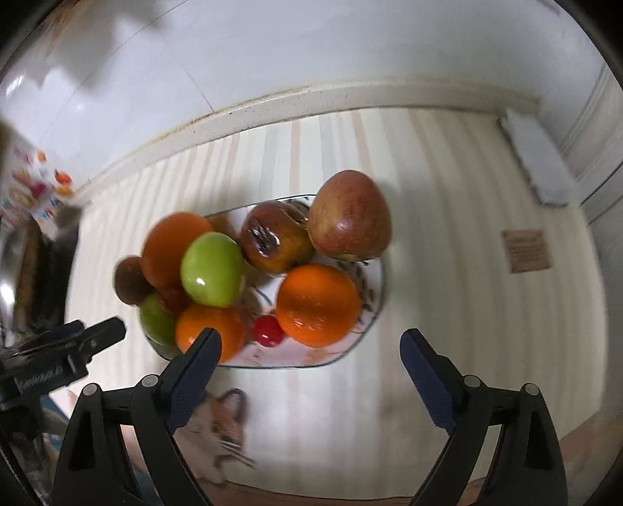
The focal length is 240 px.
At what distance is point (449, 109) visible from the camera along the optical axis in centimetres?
25.4

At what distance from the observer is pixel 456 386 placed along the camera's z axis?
68mm

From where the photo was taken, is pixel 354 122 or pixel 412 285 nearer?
pixel 412 285

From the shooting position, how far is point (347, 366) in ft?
0.643

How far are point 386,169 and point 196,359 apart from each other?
25.1 cm

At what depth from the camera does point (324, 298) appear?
0.158 m

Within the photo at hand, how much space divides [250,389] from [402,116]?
0.374 meters

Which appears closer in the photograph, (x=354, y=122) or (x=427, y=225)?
(x=427, y=225)

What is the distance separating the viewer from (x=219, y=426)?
20.0cm

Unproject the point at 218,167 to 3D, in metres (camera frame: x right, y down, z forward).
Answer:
(-0.128, -0.137, 0.300)

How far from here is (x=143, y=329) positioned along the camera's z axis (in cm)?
19.3

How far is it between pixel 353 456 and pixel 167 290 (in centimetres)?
23.1

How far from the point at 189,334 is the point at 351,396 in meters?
0.148

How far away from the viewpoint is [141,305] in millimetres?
197

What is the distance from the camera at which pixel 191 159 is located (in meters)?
0.322

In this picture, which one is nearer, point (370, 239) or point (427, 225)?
point (370, 239)

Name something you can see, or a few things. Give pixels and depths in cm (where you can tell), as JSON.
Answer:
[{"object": "red apple", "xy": [351, 216], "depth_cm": 14.3}, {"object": "patterned plate", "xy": [373, 311], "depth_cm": 18.1}, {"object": "small red fruit", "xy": [268, 331], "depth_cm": 19.2}, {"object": "bruised fruit", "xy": [274, 241], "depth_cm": 17.1}, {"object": "folded cloth", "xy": [533, 164]}, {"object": "small brown tag", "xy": [525, 251]}]

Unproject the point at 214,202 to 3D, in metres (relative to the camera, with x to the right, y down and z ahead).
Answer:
(-0.121, -0.079, 0.281)
